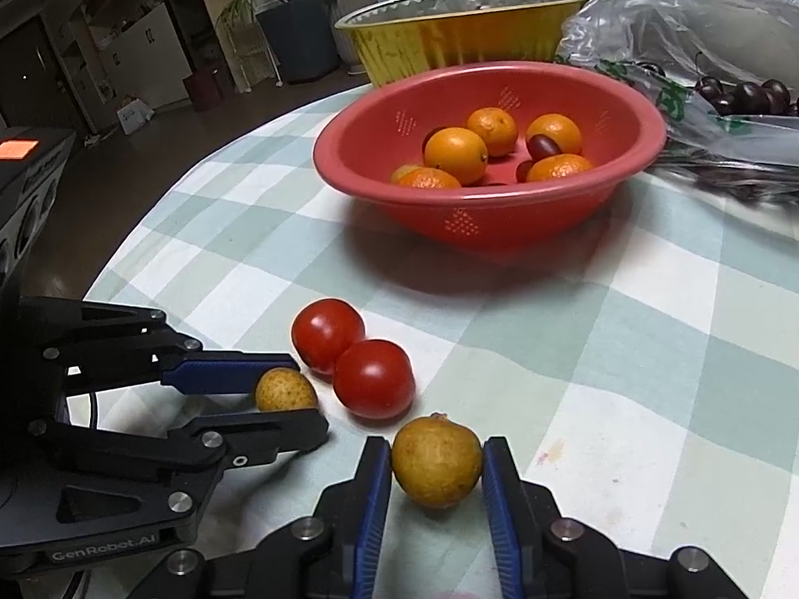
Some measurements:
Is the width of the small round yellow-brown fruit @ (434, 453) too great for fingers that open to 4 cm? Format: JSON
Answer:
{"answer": false}
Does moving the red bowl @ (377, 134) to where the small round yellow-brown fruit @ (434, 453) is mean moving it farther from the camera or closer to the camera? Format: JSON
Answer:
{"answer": "closer"}
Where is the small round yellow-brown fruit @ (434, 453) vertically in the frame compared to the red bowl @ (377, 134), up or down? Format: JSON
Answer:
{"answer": "down"}
